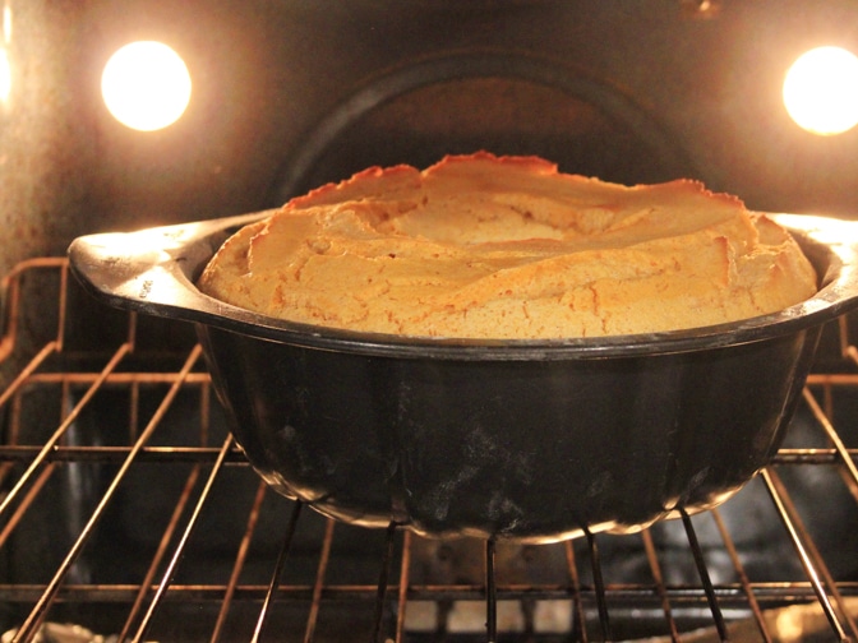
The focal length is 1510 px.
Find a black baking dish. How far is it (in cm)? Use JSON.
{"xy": [503, 392], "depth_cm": 54.7}
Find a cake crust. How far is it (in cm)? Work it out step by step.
Location: (510, 254)
Endpoints: (218, 254), (806, 259)
Size in pixels = √((806 - 218)² + (259 - 254)²) = 588 px
True size ≈ 24.0 cm
Distance from the camera = focal length × true size / size in pixels = 1510 × 24.0 / 588 = 61.6 cm
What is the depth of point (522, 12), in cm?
82.2
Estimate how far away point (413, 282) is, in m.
0.594
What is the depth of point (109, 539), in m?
0.830
